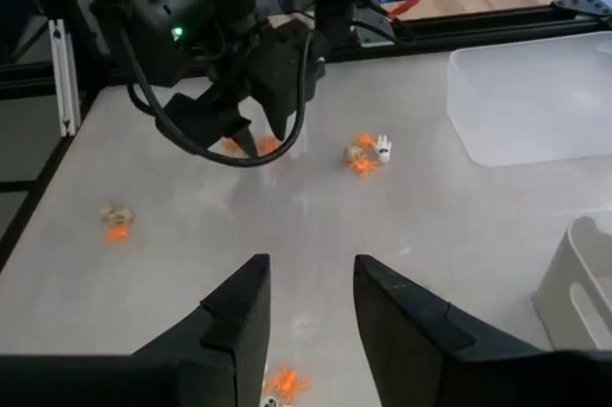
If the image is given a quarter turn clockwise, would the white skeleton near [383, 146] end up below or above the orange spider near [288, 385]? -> Below.
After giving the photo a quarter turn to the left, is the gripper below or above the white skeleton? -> Below.
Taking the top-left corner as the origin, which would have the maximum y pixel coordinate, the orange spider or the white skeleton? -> The orange spider.
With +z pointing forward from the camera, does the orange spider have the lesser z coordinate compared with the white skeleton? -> Yes.
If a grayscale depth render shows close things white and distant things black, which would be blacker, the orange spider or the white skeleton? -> The white skeleton.
